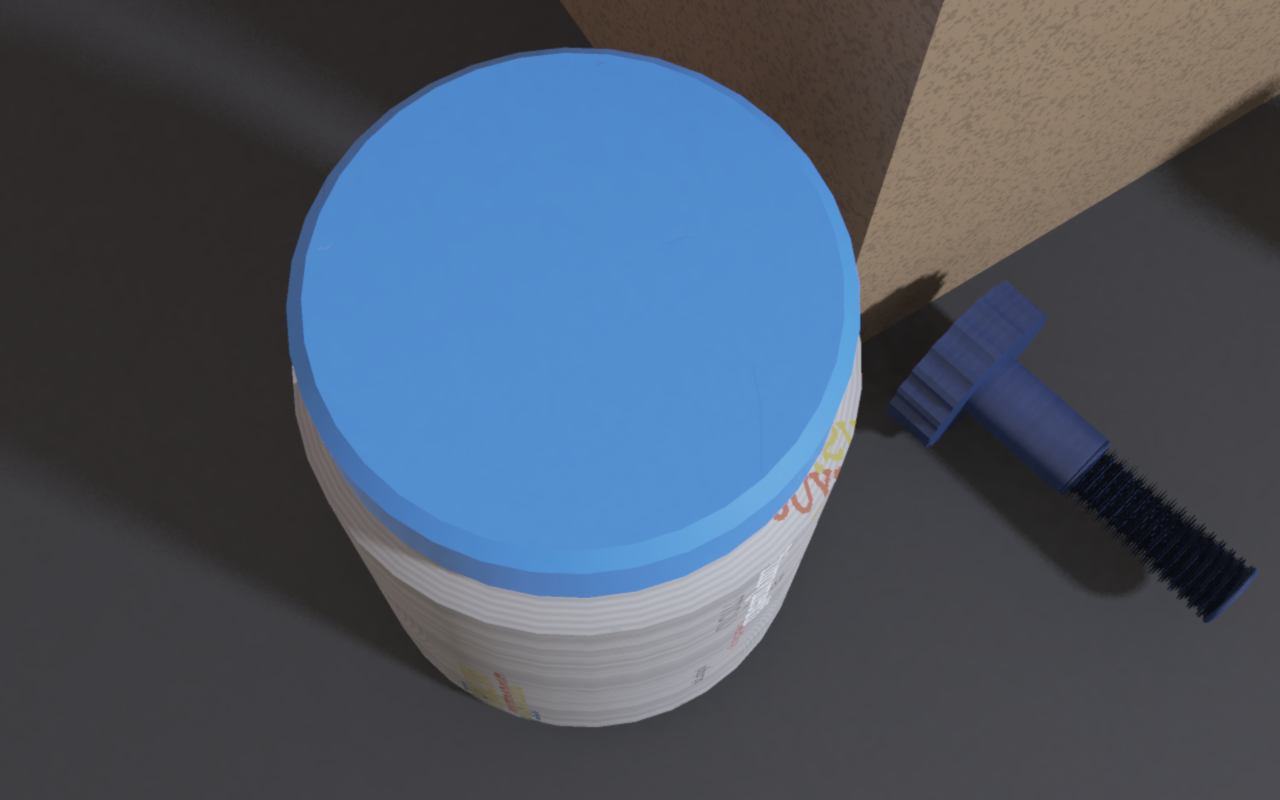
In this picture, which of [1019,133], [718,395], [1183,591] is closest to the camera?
[718,395]

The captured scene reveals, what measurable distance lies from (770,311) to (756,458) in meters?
0.02

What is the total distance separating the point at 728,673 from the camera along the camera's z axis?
0.25m

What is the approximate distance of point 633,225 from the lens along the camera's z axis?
0.584 ft

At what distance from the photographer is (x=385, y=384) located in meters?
0.17

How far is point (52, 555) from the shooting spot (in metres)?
0.26

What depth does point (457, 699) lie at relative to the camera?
0.25 m

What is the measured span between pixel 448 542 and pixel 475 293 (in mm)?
28

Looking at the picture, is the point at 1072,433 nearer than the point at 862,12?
No

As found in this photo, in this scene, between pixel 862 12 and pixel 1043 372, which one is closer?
pixel 862 12

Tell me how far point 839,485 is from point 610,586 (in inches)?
3.99

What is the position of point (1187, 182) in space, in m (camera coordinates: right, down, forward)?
(0.099, -0.039, 0.288)

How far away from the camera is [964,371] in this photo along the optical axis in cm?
24.5

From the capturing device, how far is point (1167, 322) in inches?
10.96

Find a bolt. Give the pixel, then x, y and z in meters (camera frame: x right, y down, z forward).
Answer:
(1059, 445), at (0.066, 0.007, 0.249)

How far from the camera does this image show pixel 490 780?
25.0 cm

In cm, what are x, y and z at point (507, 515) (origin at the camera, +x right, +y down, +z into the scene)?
(-1.4, 1.2, 16.6)

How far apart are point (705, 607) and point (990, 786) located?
0.09 metres
